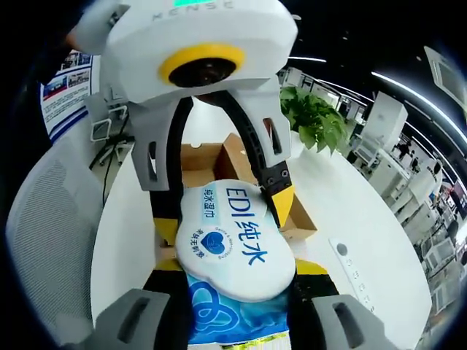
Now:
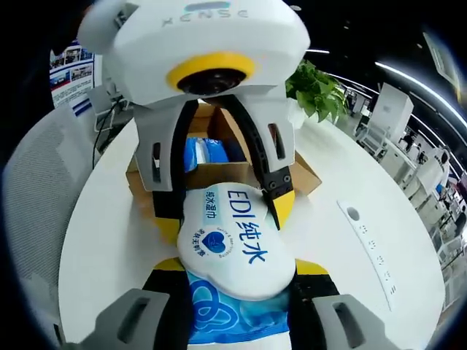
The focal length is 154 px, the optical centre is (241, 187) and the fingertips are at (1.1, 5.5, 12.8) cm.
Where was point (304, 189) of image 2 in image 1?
[301, 235]
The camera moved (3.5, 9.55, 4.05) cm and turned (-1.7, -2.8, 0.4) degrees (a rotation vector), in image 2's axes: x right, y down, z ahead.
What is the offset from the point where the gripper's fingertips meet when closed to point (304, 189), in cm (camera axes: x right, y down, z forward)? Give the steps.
Same point in image 1: (301, 235)
Lens distortion: too large to triangulate
Depth ~ 26.1 cm
Right of the camera ~ 11.3 cm
Down from the camera ~ 0.2 cm
Offset = (right, down, depth) - fingertips = (11.3, 0.2, 26.1) - (1.1, 5.5, 12.8) = (10.2, -5.3, 13.3) cm
Is that point where the fingertips would close? no
